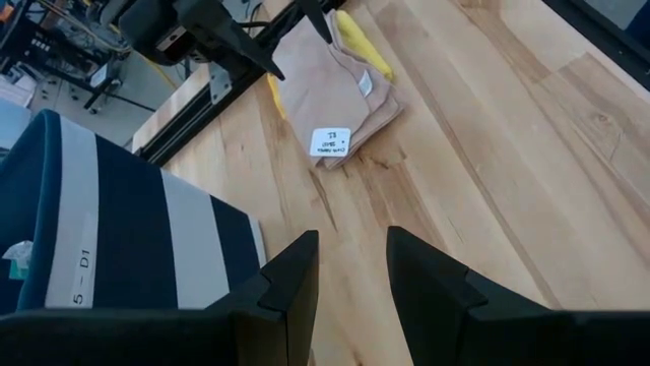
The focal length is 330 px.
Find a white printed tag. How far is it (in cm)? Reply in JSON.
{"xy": [329, 141], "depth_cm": 39.2}
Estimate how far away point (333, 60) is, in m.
0.42
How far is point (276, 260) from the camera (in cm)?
7.9
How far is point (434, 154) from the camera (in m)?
0.34
